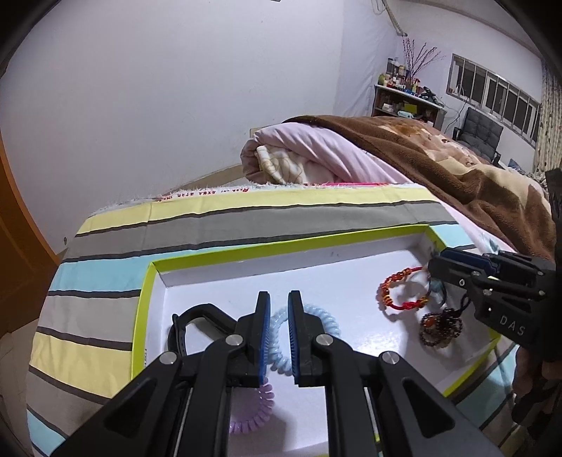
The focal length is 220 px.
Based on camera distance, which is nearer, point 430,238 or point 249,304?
point 249,304

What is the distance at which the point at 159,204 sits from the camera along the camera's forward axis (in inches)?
10.11

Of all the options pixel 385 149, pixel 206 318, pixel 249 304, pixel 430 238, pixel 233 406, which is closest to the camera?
pixel 233 406

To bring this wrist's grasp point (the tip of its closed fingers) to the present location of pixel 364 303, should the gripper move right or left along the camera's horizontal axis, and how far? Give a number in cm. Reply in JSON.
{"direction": "right", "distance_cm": 7.4}

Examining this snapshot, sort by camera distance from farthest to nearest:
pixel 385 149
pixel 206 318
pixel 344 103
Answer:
pixel 344 103 > pixel 385 149 > pixel 206 318

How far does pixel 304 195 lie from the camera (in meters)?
0.275

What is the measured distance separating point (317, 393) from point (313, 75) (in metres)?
1.653

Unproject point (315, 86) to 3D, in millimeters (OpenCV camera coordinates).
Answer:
(273, -1109, 1238)

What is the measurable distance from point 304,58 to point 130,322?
5.187ft

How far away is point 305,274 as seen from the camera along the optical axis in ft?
0.617

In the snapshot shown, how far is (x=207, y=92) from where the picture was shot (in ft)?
2.835

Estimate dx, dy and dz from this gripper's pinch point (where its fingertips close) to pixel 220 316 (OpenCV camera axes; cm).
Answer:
(-3.8, 1.6, 0.6)

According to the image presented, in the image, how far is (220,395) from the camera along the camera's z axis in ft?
0.153

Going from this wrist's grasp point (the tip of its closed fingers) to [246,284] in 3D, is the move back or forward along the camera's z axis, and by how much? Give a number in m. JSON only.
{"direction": "forward", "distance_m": 0.049}

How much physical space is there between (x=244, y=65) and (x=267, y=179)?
2.859 ft

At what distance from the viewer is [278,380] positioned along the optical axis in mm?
123

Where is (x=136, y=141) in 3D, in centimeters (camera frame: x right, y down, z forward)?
(-67.4, -47.5, 78.7)

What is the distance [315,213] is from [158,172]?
102.7cm

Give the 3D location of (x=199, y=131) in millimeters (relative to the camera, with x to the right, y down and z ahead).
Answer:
(-410, -579, 978)

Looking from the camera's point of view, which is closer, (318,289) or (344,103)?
(318,289)

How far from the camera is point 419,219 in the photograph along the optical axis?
0.818 ft

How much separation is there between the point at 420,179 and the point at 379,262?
0.401 m

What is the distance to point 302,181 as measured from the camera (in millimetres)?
488

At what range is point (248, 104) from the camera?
3.455 feet

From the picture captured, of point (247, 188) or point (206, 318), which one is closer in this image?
point (206, 318)

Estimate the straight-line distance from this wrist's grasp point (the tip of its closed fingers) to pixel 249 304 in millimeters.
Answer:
44
